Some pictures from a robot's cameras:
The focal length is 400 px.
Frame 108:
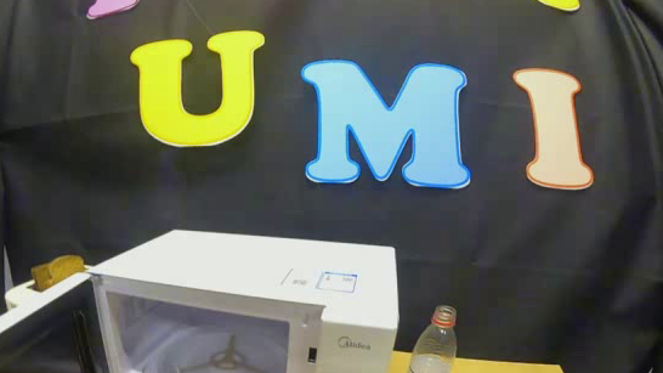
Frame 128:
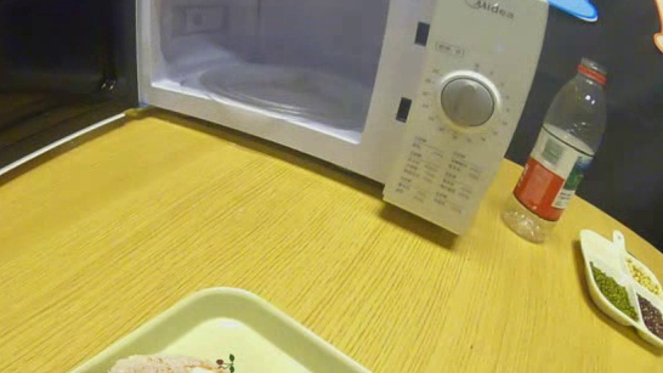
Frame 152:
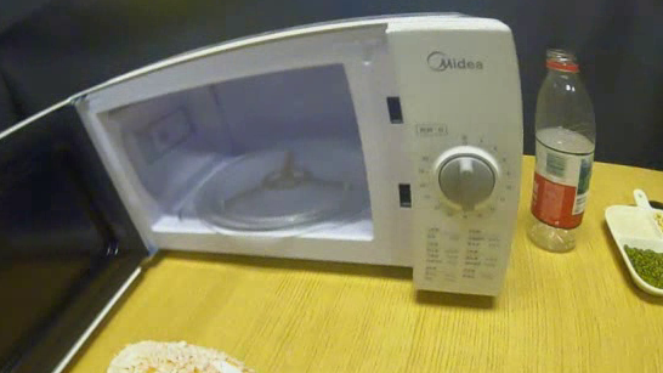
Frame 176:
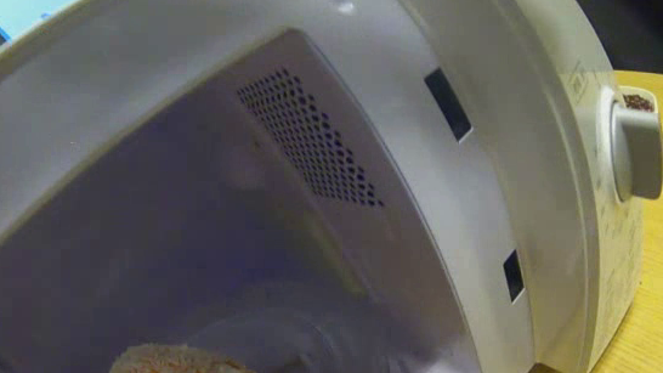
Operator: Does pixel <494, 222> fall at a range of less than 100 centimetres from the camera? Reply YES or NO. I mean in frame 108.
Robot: YES
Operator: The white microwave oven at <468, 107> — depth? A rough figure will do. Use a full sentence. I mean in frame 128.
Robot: From where the picture was taken, the white microwave oven at <468, 107> is about 26 centimetres away.
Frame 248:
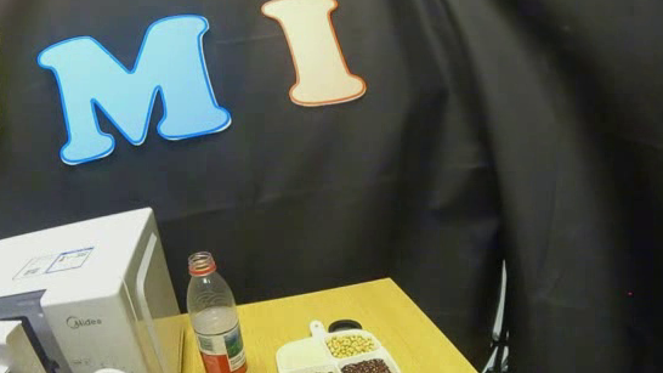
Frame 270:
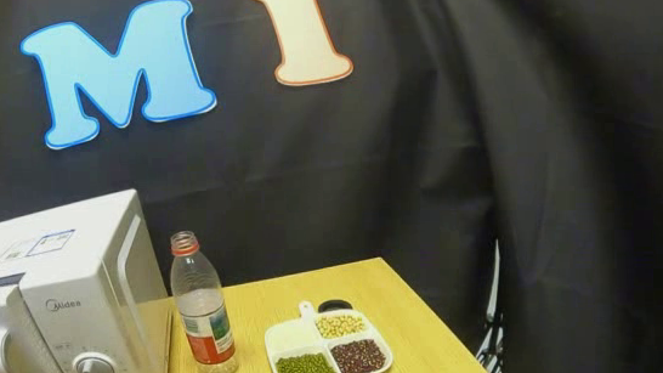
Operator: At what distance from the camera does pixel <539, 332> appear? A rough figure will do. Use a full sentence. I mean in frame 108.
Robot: The estimated depth of pixel <539, 332> from the camera is 75 centimetres.
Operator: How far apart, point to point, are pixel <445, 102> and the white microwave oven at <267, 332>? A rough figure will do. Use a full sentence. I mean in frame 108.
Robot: The Euclidean distance from pixel <445, 102> to the white microwave oven at <267, 332> measures 63 centimetres.
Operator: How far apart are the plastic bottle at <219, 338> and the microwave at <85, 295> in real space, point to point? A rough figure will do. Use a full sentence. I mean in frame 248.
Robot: A straight line from the plastic bottle at <219, 338> to the microwave at <85, 295> would be 19 centimetres long.
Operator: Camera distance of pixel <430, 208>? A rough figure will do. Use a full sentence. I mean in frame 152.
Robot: The image puts pixel <430, 208> at a depth of 28 centimetres.
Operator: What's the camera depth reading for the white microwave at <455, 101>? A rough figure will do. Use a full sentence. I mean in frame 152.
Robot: The distance from the camera to the white microwave at <455, 101> is 23 centimetres.
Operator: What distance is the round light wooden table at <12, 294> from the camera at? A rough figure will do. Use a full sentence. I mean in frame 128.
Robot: The distance between the camera and the round light wooden table at <12, 294> comes out to 16 centimetres.
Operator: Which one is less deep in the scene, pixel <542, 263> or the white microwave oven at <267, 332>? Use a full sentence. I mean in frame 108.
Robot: Of pixel <542, 263> and the white microwave oven at <267, 332>, nearest the camera position is the white microwave oven at <267, 332>.
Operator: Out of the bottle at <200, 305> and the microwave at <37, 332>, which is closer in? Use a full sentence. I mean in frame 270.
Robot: For the bottle at <200, 305> versus the microwave at <37, 332>, closer to the camera is the microwave.
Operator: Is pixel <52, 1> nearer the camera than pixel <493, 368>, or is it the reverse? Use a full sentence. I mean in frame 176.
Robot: Looking at pixel <52, 1> and pixel <493, 368>, the camera sits closer to pixel <493, 368>.
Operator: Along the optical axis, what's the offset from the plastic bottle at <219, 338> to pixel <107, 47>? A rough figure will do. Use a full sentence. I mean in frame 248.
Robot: Compared with the plastic bottle at <219, 338>, pixel <107, 47> is farther from the lens by 24 centimetres.
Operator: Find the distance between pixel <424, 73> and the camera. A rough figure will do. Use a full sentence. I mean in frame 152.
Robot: Pixel <424, 73> has a depth from the camera of 23 centimetres.
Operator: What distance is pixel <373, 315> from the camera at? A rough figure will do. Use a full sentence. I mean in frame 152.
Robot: From where the picture was taken, pixel <373, 315> is about 31 centimetres away.
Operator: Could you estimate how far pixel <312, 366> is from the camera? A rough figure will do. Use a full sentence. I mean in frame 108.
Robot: The distance from the camera to pixel <312, 366> is 40 centimetres.
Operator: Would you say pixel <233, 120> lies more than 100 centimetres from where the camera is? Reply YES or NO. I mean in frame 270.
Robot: NO
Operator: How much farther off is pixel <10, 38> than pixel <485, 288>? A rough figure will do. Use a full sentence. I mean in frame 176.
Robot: The range offset of pixel <10, 38> beyond pixel <485, 288> is 22 centimetres.
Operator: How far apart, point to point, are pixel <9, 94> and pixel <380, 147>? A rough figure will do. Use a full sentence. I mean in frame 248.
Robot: The real-world distance between pixel <9, 94> and pixel <380, 147> is approximately 78 centimetres.
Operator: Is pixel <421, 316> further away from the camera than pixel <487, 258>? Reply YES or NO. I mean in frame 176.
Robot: YES
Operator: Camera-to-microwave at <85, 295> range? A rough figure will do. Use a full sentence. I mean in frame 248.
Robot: The microwave at <85, 295> sits 26 centimetres from the camera.
